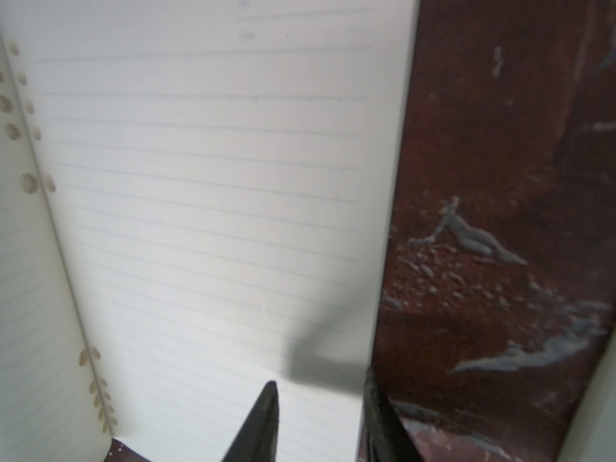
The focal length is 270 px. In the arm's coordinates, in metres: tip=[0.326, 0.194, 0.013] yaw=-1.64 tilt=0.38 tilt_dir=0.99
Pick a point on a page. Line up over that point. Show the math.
Page: pixel (18, 424)
Where the gripper would land: (326, 381)
Gap right in the image ≈ -0.123 m
Gap up in the image ≈ -0.026 m
Image right, in the arm's axes = (cos(yaw), sin(yaw)) = (cos(-1.64), sin(-1.64)) = (-0.069, -0.998)
Image up, in the arm's axes = (-sin(yaw), cos(yaw)) = (0.998, -0.069)
Move = gap right · image right + gap up · image up = -0.123 · (-0.069, -0.998) + (-0.026) · (0.998, -0.069) = (-0.017, 0.125) m
Goal = tip + move = (0.326, 0.194) + (-0.017, 0.125) = (0.309, 0.319) m
Distance to move = √((-0.017)² + 0.125²) = 0.126 m
Lined up to begin with (within 0.02 m)? 0.126 ≥ 0.02, so no
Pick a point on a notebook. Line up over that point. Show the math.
Notebook: pixel (167, 146)
Where the gripper would land: (326, 381)
Gap right in the image ≈ -0.050 m
Gap up in the image ≈ 0.078 m
Image right, in the arm's axes = (cos(yaw), sin(yaw)) = (cos(-1.64), sin(-1.64)) = (-0.069, -0.998)
Image up, in the arm's axes = (-sin(yaw), cos(yaw)) = (0.998, -0.069)
Move = gap right · image right + gap up · image up = -0.050 · (-0.069, -0.998) + 0.078 · (0.998, -0.069) = (0.081, 0.045) m
Goal = tip + move = (0.326, 0.194) + (0.081, 0.045) = (0.407, 0.239) m
Distance to move = √(0.081² + 0.045²) = 0.093 m
Lined up to begin with (within 0.02 m)? 0.093 ≥ 0.02, so no
